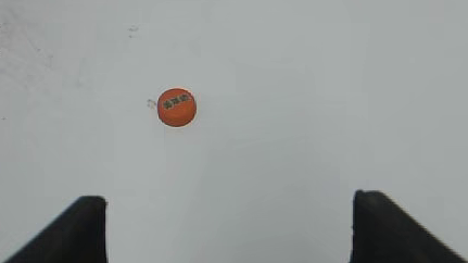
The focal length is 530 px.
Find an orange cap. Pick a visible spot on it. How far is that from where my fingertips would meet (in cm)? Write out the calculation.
Where the fingertips would meet: pixel (233, 236), depth ~ 12.1 cm
Orange cap: pixel (176, 101), depth ~ 39.8 cm
Forward = object depth - fingertip depth = 39.8 - 12.1 = 27.7 cm
Right of the fingertips ~ -4.5 cm
Down from the fingertips ~ -4.3 cm
Total distance = sqrt(forward**2 + right**2 + down**2) = sqrt(27.7**2 + (-4.5)**2 + (-4.3)**2) = 28.4 cm
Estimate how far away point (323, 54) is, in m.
0.457
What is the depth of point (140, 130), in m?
0.396
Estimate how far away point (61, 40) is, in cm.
44.3
